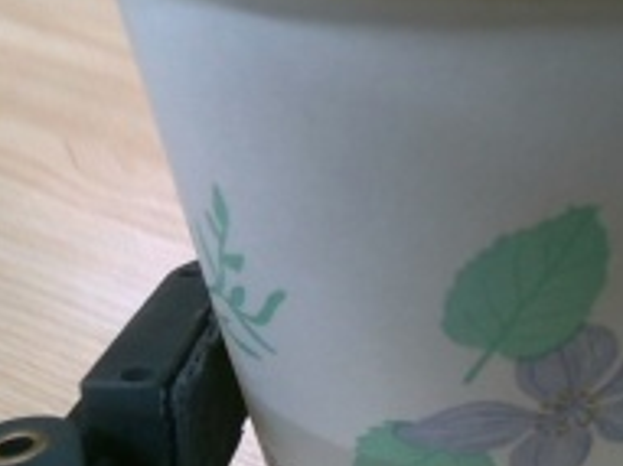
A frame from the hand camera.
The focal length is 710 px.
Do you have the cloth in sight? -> No
